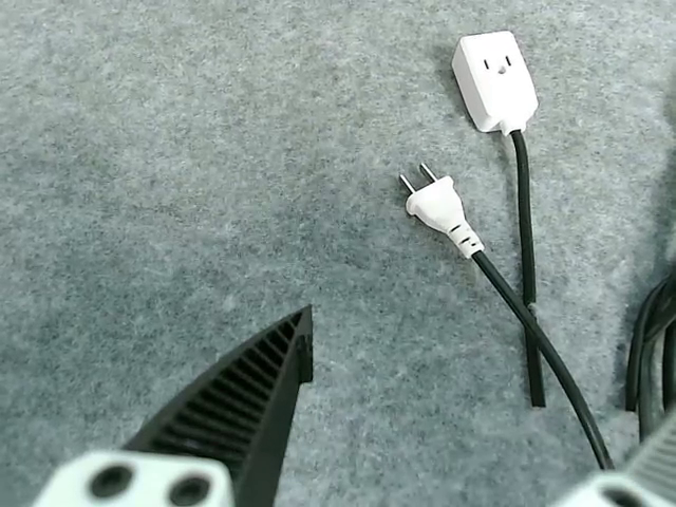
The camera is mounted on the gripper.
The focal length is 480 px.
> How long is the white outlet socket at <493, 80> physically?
approx. 5.4 cm
